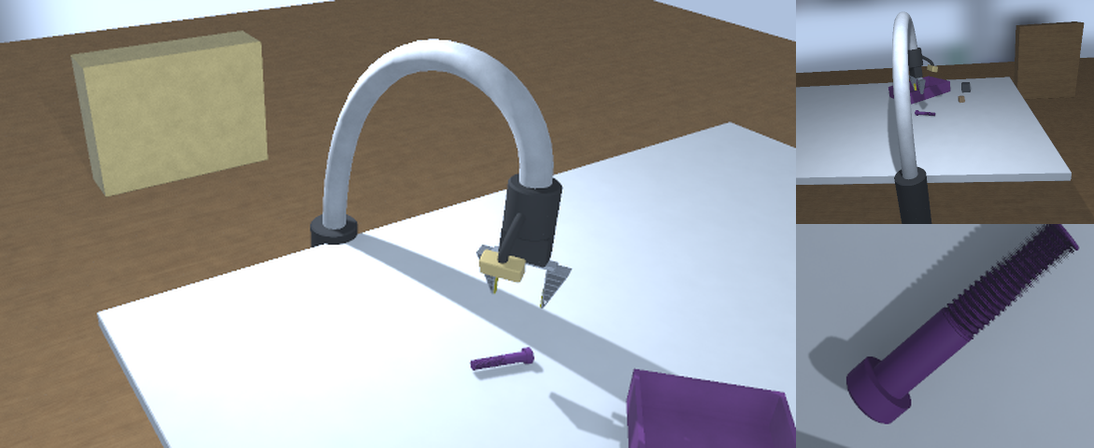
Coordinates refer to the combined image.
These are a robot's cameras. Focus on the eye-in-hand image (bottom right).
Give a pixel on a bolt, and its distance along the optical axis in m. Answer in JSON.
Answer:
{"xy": [954, 326], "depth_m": 0.182}

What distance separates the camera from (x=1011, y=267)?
0.177 m

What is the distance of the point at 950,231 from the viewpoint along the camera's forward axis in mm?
192

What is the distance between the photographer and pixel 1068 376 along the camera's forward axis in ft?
0.678

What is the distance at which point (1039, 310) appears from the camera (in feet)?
0.655

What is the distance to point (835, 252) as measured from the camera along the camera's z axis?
0.197 m

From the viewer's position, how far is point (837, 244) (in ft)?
0.642

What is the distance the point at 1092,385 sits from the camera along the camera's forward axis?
20.7cm

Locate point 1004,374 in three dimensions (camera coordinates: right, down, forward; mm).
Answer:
(24, 15, 208)

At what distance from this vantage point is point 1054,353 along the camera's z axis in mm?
204
